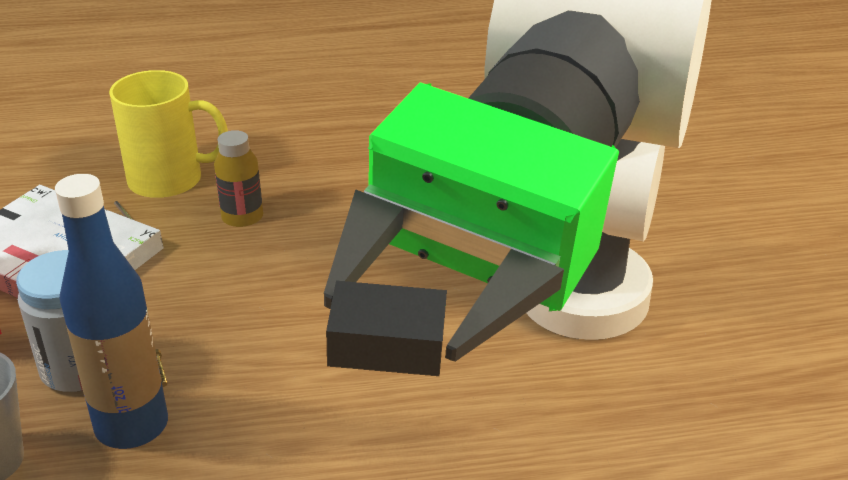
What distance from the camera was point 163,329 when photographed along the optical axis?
38.57 inches

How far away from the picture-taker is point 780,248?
3.534ft

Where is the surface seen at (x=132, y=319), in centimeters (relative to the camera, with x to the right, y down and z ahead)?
(-21.6, 5.9, 80.0)

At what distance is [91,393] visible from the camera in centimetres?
83.3

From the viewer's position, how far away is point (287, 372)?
93.4cm

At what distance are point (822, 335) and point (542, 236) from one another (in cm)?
62.2

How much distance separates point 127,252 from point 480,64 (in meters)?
0.56

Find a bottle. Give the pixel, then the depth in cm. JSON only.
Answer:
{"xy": [108, 323], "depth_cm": 78.8}

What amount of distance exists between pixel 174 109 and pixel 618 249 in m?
0.48

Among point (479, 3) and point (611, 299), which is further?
point (479, 3)

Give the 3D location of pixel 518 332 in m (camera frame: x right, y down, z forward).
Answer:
(0.085, 0.083, 0.975)

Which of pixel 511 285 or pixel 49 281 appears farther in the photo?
pixel 49 281

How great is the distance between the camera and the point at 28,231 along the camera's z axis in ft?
3.49

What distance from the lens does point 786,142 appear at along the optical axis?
124.2 centimetres

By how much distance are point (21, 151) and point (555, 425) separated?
2.328 feet

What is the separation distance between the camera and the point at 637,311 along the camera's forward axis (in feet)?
3.16

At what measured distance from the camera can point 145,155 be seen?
1.12 meters

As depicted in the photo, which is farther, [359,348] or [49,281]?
[49,281]
